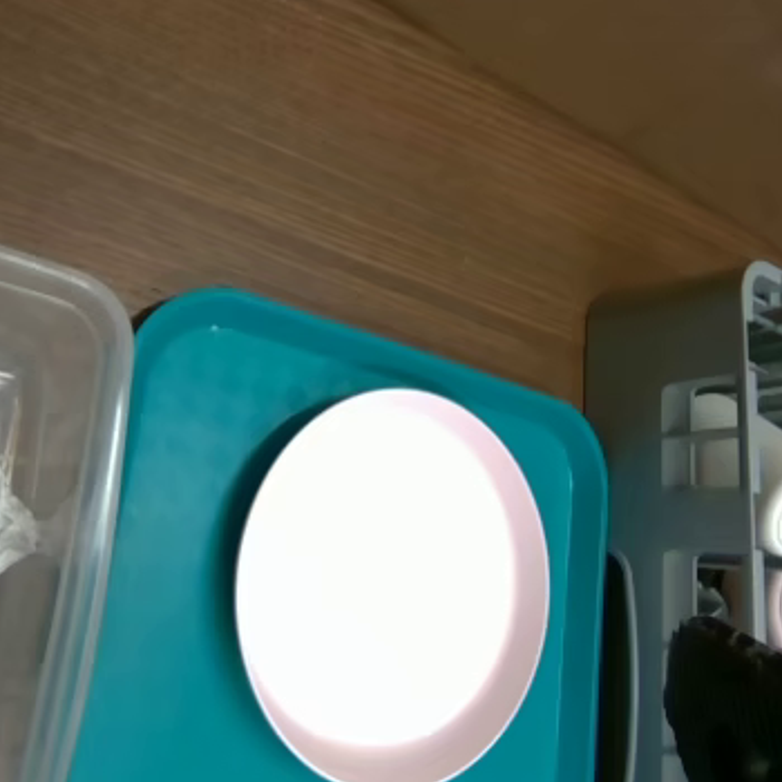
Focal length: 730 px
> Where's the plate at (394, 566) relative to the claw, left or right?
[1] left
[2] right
2
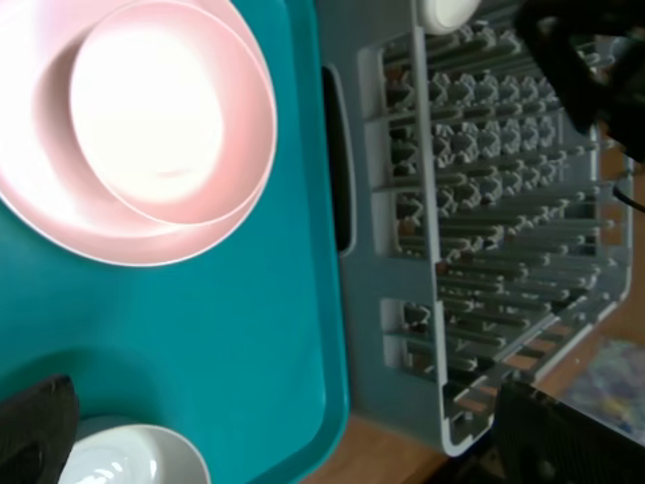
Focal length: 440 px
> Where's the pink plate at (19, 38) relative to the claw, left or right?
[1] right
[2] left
2
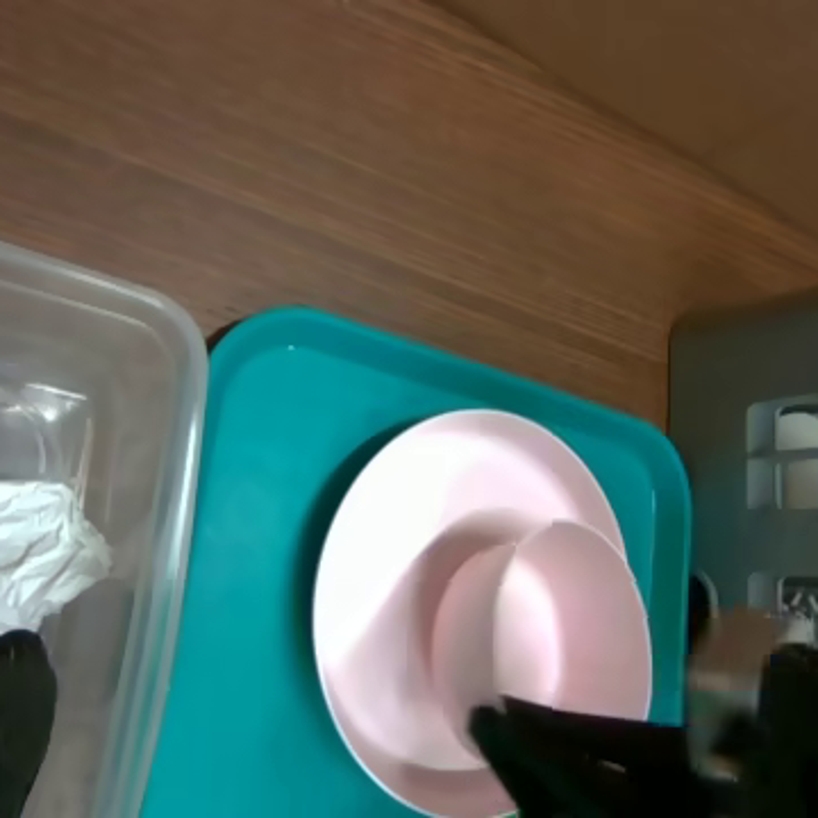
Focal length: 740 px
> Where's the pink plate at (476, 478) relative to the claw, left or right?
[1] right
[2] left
1
